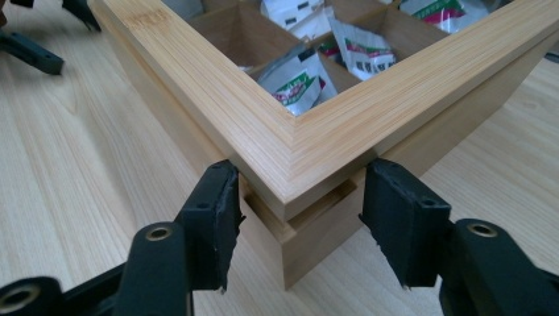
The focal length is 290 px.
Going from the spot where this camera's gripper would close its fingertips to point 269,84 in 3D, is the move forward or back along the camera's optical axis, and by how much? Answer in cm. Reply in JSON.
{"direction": "forward", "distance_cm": 3.5}

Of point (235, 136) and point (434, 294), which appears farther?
point (434, 294)

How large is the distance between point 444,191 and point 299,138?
14.8 centimetres

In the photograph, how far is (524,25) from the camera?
142mm

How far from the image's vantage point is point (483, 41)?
129 millimetres

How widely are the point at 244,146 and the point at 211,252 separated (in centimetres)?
3.1

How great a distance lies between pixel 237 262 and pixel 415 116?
0.125 meters

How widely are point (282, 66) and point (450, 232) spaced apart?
0.368ft

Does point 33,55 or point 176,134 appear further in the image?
point 33,55

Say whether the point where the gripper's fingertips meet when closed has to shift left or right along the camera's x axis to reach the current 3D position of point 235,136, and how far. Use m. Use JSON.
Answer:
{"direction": "left", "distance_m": 0.022}

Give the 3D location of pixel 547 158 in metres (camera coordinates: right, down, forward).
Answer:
(0.190, 0.001, 0.201)

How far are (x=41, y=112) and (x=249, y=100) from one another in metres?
0.249

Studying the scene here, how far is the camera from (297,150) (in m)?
0.083

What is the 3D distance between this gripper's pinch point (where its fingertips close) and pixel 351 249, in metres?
0.080

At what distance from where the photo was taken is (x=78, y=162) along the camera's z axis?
213 millimetres

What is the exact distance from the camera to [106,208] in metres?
0.189

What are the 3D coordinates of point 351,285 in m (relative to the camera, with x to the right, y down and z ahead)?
(0.040, 0.070, 0.156)

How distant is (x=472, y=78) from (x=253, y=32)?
0.453 feet

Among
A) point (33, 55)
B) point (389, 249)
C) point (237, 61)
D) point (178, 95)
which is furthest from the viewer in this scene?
point (33, 55)

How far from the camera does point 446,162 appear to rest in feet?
0.662

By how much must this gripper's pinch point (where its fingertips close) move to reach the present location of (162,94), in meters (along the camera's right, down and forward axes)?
(-0.064, -0.037, 0.023)

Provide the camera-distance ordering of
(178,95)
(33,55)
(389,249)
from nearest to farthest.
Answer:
(389,249) → (178,95) → (33,55)

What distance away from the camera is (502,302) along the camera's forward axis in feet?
0.154

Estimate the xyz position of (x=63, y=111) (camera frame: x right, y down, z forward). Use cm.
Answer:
(-18.6, -4.0, 24.6)

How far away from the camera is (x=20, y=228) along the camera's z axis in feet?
0.601

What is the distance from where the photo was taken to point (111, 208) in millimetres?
189

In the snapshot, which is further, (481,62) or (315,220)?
(481,62)
